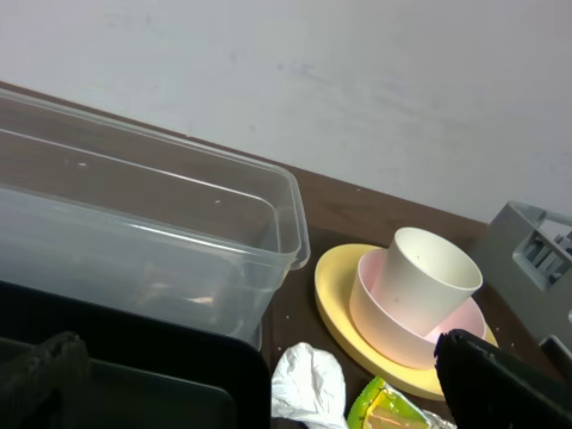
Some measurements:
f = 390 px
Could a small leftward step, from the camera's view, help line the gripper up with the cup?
no
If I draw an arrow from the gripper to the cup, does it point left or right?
right
